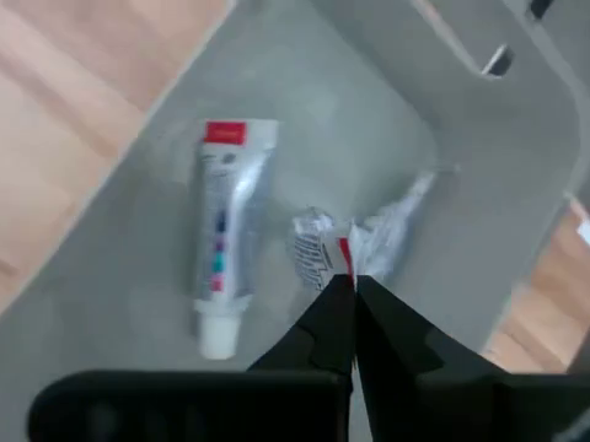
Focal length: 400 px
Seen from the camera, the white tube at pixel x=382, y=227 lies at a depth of 0.184 m.
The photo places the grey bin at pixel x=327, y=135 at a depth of 0.196 m.
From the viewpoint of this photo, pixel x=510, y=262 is 0.153 m away.
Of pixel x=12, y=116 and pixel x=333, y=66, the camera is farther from pixel x=333, y=66.
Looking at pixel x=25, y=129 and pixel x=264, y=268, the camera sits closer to pixel x=25, y=129.
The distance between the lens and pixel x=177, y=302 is 0.180 m.
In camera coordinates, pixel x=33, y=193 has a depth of 0.157 m.
